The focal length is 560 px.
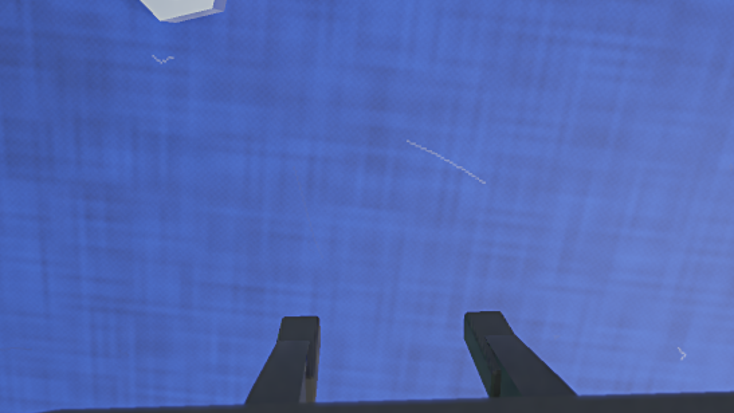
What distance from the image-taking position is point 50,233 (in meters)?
0.226

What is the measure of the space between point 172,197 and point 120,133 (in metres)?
0.032

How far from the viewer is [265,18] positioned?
20.4 cm

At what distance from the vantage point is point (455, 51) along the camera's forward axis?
0.208 meters

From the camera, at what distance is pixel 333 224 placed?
226mm

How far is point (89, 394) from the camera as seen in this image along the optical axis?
248mm

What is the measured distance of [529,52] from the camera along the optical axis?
8.20 inches

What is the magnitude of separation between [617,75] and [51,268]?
239 millimetres

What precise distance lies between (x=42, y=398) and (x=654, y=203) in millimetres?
278

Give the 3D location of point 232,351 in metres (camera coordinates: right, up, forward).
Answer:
(-0.059, -0.064, 0.242)

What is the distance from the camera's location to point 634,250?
0.230 meters

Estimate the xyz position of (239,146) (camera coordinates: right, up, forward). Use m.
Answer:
(-0.050, 0.023, 0.217)

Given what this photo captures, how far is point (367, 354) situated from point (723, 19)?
189 mm

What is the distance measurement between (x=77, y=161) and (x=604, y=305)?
0.224 metres

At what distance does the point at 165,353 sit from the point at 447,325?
0.407 ft

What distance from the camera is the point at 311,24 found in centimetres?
20.5

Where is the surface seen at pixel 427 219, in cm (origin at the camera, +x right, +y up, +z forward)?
(2.4, -0.5, 22.6)

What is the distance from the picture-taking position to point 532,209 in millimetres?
225
